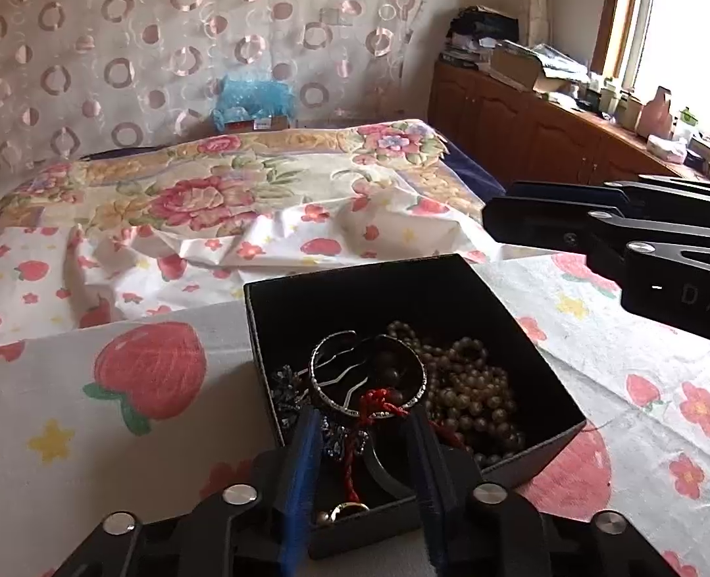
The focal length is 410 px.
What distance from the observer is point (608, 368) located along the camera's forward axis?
25.0 centimetres

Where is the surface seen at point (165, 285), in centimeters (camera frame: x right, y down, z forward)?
(-33.6, -1.0, 66.4)

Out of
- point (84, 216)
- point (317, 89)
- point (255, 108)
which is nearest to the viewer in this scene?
point (84, 216)

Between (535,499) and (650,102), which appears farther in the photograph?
(650,102)

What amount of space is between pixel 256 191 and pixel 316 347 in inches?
33.71

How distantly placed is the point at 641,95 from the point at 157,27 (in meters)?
2.159

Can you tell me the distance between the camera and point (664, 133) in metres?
1.114

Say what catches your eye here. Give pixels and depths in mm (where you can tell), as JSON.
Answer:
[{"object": "brown bead necklace", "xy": [471, 389]}, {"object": "strawberry cloth", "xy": [56, 427], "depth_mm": 178}, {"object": "silver bangle", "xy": [360, 369]}, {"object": "floral quilt", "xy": [208, 192], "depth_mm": 974}, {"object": "red cord", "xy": [376, 405]}, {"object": "gold ring", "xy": [343, 507]}]

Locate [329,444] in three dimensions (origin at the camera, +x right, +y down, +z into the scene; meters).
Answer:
(-0.012, 0.074, 0.183)

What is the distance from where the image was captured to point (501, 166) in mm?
1706

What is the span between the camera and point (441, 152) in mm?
1239

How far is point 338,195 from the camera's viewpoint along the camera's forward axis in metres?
0.996

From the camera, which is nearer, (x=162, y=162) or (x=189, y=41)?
(x=162, y=162)

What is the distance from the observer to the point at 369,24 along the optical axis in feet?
5.535

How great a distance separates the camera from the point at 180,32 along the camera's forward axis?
1432 millimetres

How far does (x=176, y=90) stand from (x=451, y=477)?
6.544 ft

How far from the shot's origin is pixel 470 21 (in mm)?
1696

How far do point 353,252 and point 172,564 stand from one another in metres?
0.743
